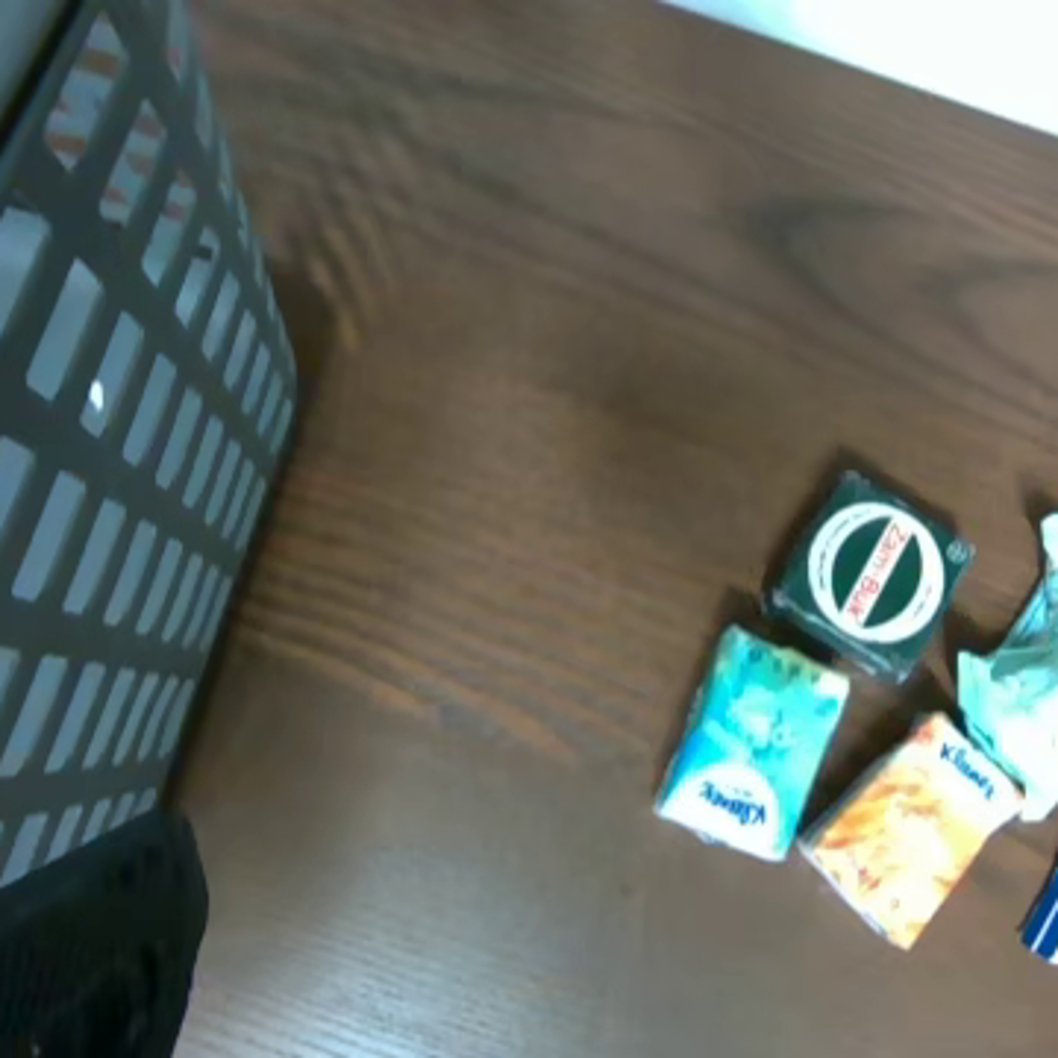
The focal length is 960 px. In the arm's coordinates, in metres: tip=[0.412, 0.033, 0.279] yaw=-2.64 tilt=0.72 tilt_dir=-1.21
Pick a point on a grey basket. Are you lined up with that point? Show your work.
Grey basket: at (7, 365)
Going straight down, the gripper lands at: (559, 804)
Gap right in the picture: about -0.105 m
Gap up in the picture: about 0.076 m
Picture right, in the arm's axes = (cos(yaw), sin(yaw)) = (cos(-2.64), sin(-2.64)) = (-0.877, -0.481)
Picture up, in the arm's axes = (-sin(yaw), cos(yaw)) = (0.481, -0.877)
Move = gap right * picture right + gap up * picture up = -0.105 * (-0.877, -0.481) + 0.076 * (0.481, -0.877) = (0.129, -0.016) m
New position = tip + move = (0.412, 0.033) + (0.129, -0.016) = (0.541, 0.017) m
Distance to move = sqrt(0.129^2 + (-0.016)^2) = 0.130 m
Lined up (within 0.02 m)? 0.130 >= 0.02, so no
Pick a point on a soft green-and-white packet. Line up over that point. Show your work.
Soft green-and-white packet: at (1038, 692)
Going straight down, the gripper lands at: (559, 804)
Gap right in the picture: about 0.178 m
Gap up in the picture: about 0.042 m
Picture right, in the arm's axes = (cos(yaw), sin(yaw)) = (cos(-2.64), sin(-2.64)) = (-0.877, -0.481)
Picture up, in the arm's axes = (-sin(yaw), cos(yaw)) = (0.481, -0.877)
Move = gap right * picture right + gap up * picture up = 0.178 * (-0.877, -0.481) + 0.042 * (0.481, -0.877) = (-0.136, -0.122) m
New position = tip + move = (0.412, 0.033) + (-0.136, -0.122) = (0.276, -0.089) m
Distance to move = sqrt((-0.136)^2 + (-0.122)^2) = 0.183 m
Lined up before the move (within 0.02 m)? 0.183 >= 0.02, so no
